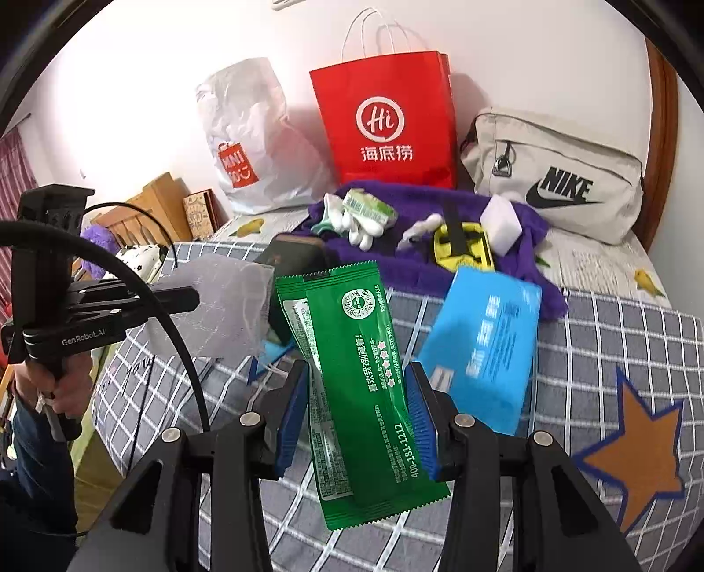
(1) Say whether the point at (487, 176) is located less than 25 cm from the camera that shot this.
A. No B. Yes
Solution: A.
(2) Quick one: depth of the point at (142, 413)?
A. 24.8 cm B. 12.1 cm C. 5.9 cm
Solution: A.
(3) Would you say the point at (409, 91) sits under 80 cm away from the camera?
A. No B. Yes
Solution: B.
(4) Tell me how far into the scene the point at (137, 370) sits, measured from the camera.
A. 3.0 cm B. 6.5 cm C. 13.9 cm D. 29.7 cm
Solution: D.
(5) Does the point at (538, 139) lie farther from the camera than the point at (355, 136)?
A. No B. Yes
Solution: A.
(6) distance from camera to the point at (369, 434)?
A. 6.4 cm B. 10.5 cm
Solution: B.
